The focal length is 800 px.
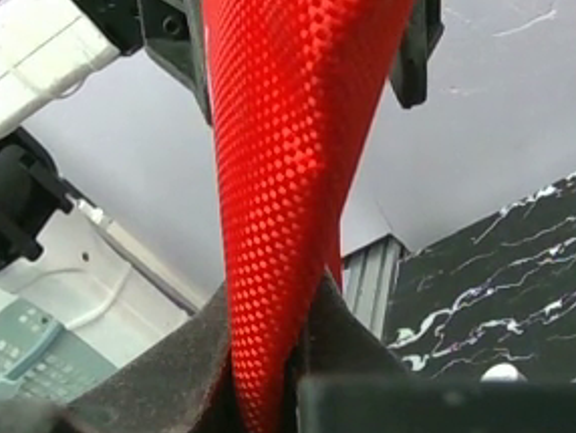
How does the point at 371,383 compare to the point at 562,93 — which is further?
the point at 562,93

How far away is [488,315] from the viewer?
27.51 inches

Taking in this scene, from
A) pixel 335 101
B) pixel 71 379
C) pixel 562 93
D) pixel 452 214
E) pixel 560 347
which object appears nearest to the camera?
pixel 335 101

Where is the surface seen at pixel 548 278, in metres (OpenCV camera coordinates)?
(0.224, 0.053, 0.675)

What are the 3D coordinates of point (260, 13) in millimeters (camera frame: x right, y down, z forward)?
(-2, -18, 69)

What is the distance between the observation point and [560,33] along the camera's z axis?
69.9 centimetres

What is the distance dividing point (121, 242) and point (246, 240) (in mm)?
884

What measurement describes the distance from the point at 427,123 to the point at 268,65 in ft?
2.443

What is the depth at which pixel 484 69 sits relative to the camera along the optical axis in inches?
29.11

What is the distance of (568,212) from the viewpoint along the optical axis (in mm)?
716

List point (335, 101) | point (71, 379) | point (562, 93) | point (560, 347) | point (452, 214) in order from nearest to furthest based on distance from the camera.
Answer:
1. point (335, 101)
2. point (560, 347)
3. point (562, 93)
4. point (452, 214)
5. point (71, 379)

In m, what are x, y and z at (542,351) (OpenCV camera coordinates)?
(0.201, 0.106, 0.624)

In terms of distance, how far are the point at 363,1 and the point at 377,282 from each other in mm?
820

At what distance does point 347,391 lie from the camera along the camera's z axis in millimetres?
35

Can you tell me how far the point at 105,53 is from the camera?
39.7 centimetres

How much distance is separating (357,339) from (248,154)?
31mm

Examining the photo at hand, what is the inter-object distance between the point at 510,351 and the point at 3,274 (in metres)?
0.396

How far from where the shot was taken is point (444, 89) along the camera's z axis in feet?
2.509

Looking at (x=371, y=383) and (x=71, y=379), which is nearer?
(x=371, y=383)

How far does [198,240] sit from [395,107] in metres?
0.306

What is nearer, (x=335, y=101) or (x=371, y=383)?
(x=371, y=383)

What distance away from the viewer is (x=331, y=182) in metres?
0.073

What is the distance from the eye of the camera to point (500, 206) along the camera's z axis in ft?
2.631
